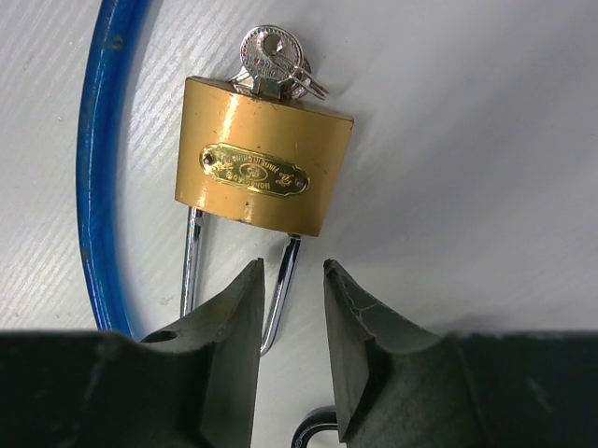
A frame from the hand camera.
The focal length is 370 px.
Measured across, the padlock at 260,159 comes to 5.5 cm.
The depth of the padlock at 260,159 is 12.1 cm.
